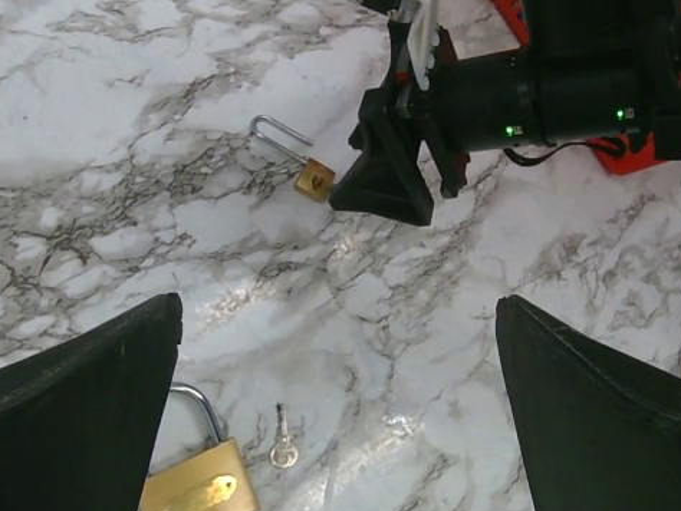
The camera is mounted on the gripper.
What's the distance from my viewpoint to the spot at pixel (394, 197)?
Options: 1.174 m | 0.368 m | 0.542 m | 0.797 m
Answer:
0.368 m
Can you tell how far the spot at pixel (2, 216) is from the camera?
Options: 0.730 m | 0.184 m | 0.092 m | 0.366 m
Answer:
0.366 m
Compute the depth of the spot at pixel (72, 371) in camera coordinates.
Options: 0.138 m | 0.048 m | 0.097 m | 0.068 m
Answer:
0.097 m
